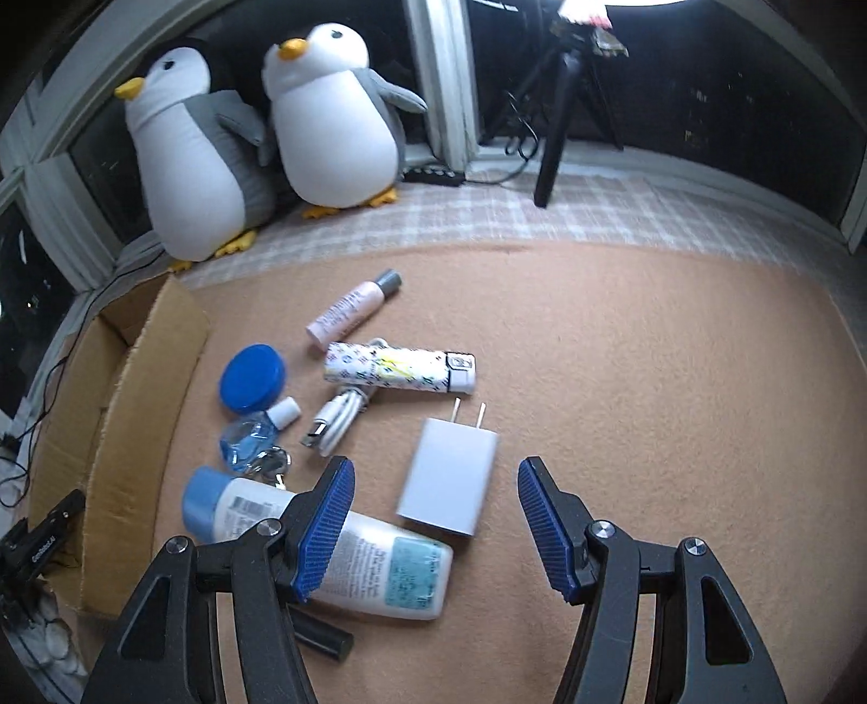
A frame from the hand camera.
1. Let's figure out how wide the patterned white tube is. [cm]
2.1
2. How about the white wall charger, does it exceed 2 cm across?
Yes
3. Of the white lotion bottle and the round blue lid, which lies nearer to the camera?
white lotion bottle
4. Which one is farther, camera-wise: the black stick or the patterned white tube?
patterned white tube
